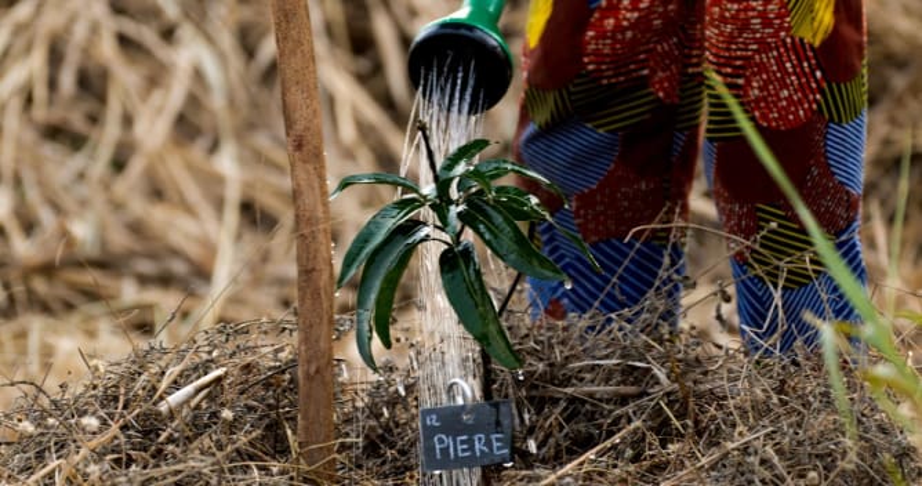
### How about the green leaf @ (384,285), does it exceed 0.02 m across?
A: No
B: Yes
B

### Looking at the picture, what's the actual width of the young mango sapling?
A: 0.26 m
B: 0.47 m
A

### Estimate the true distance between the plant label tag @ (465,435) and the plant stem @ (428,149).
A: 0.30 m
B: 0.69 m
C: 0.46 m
A

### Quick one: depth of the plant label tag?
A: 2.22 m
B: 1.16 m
A

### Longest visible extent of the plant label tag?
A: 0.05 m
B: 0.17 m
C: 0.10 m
C

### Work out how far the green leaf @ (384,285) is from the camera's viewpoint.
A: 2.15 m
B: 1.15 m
A

